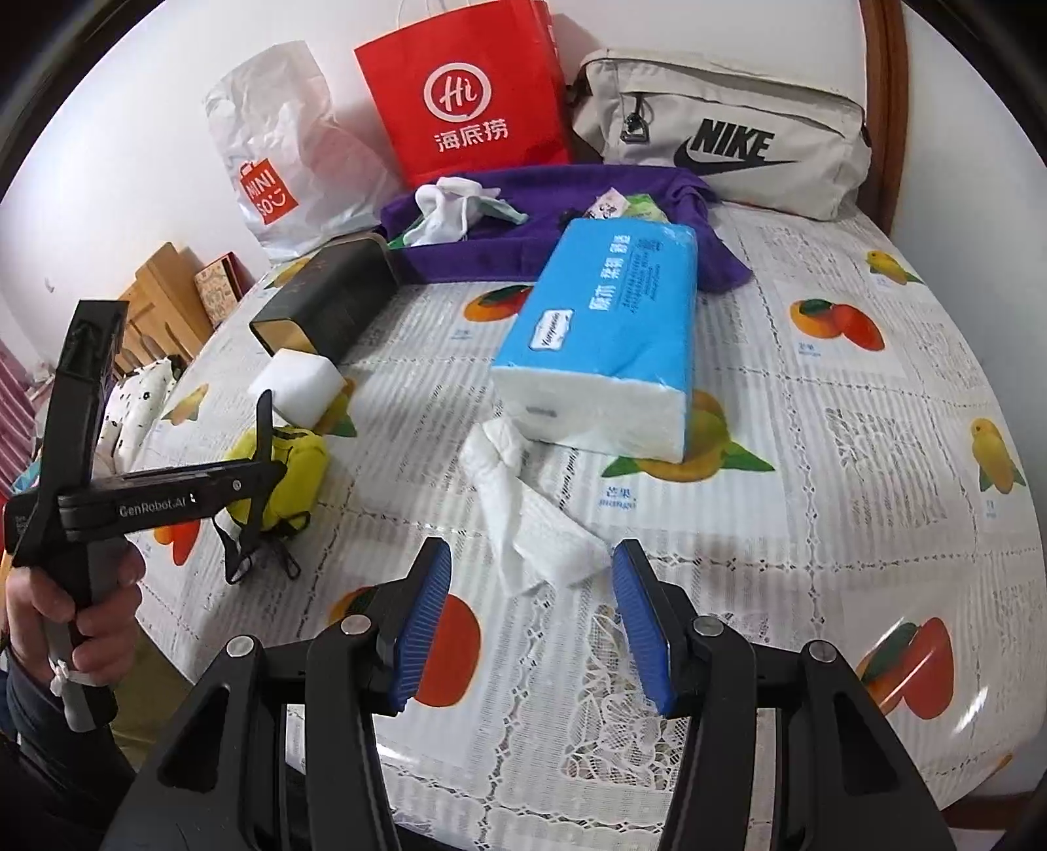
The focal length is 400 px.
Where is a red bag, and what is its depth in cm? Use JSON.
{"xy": [463, 107], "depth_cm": 36.2}
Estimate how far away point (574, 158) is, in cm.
42.5
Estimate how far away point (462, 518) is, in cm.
19.8
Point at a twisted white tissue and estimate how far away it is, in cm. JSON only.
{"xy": [536, 542], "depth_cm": 17.7}
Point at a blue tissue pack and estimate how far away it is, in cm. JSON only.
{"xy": [594, 364], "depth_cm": 16.4}
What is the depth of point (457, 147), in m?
0.41
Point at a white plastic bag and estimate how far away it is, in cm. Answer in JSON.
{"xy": [307, 181], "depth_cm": 37.8}
